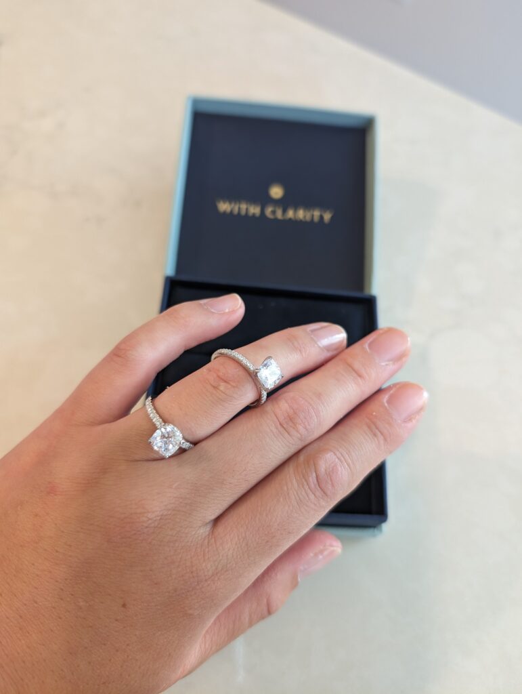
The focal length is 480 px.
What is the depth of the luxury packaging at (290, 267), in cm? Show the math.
Opposite edges: (308, 107), (322, 527)
Actual span ≈ 18.8 cm
Span in the image = √((322 − 308)² + (527 − 107)²) = 420 px
Distance = focal length × actual span / span in the image = 480 × 18.8 / 420 = 21.5 cm
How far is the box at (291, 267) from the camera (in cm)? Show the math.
Opposite edges: (324, 109), (324, 528)
Actual span ≈ 18.8 cm
Span in the image = 528 − 109 = 419 px
Distance = focal length × actual span / span in the image = 480 × 18.8 / 419 = 21.5 cm
